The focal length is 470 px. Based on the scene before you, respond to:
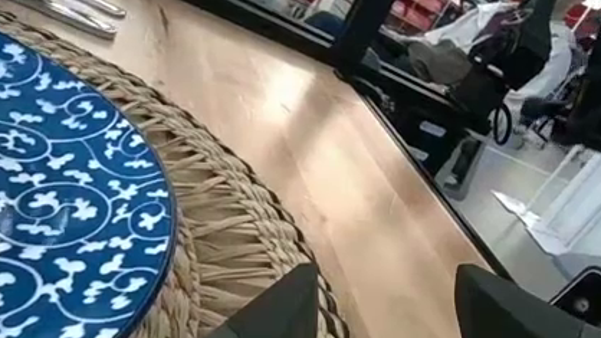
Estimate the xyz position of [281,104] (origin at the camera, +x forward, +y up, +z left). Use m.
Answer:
(0.396, 0.053, 0.015)

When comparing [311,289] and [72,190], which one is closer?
[311,289]

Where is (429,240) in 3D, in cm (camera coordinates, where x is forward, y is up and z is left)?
(30.9, -4.9, -8.8)

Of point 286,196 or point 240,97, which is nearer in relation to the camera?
point 286,196

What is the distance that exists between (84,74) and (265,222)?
0.129 metres

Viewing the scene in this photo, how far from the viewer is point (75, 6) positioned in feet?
1.152

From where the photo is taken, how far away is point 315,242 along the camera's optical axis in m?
0.237

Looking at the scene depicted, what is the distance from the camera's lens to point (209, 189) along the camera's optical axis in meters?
0.218

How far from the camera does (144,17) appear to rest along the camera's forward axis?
1.338 feet

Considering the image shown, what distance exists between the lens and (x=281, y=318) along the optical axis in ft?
0.242

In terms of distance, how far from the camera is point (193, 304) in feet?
0.528

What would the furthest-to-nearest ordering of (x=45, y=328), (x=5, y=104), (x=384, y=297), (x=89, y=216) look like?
(x=384, y=297)
(x=5, y=104)
(x=89, y=216)
(x=45, y=328)

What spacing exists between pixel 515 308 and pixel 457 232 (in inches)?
11.31

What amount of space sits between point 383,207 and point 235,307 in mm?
173

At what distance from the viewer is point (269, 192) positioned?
0.238 meters

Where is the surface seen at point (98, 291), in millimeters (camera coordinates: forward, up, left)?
(118, -30, 50)

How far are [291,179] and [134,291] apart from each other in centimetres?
17.4

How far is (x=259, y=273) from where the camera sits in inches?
7.32

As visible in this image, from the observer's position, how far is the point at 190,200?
0.677ft

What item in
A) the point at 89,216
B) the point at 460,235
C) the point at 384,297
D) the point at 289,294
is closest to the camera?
the point at 289,294

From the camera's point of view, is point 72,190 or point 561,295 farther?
point 561,295

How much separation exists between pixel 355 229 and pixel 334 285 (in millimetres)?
62

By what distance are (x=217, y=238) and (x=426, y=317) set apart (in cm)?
11.3
